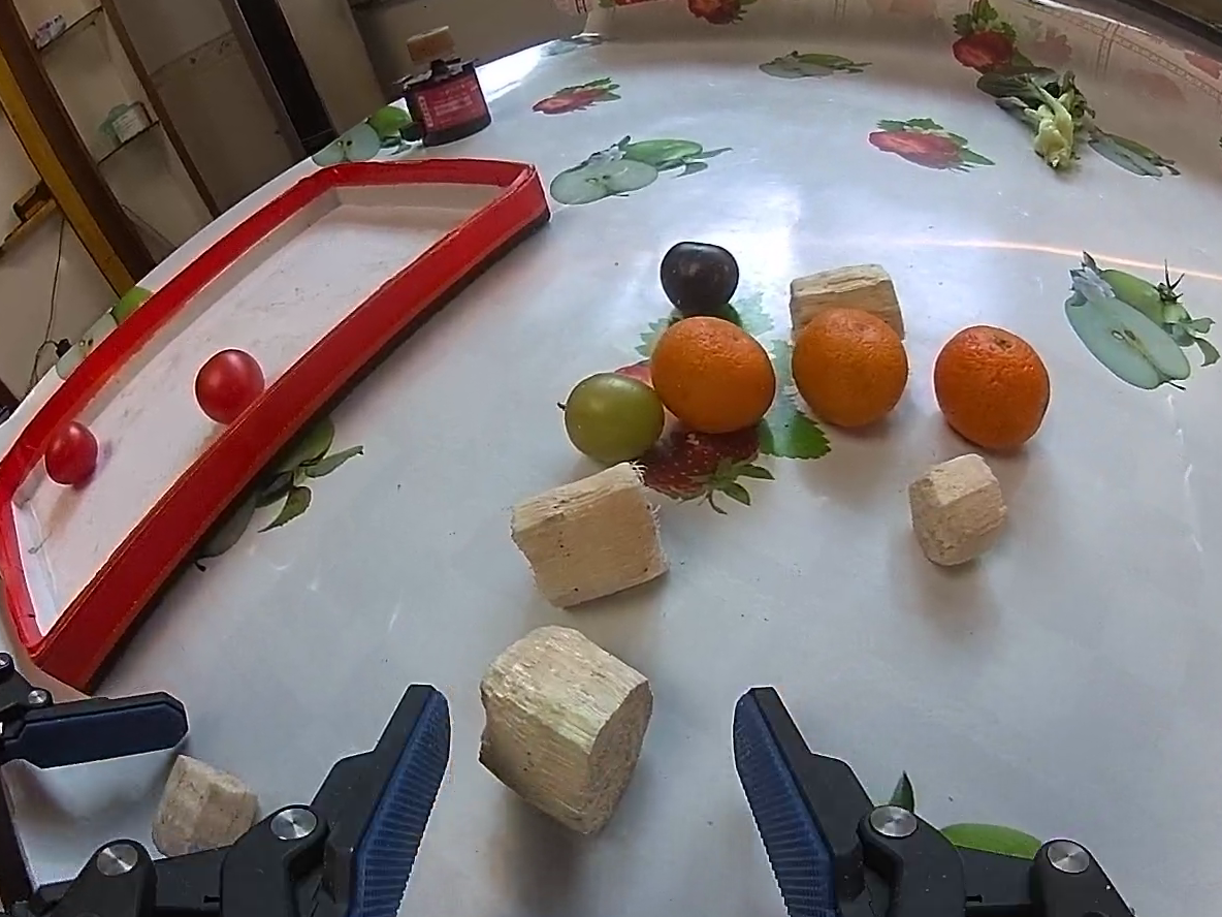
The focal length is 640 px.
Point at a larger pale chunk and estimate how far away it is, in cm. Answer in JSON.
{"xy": [565, 737], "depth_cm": 10.9}
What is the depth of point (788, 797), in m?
0.09
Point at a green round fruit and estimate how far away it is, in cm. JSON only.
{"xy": [615, 415], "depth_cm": 17.2}
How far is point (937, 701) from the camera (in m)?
0.13
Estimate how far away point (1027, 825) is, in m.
0.10
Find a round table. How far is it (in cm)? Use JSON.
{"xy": [1087, 631], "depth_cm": 12.5}
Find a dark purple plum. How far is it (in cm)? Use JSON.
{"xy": [699, 276], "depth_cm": 20.4}
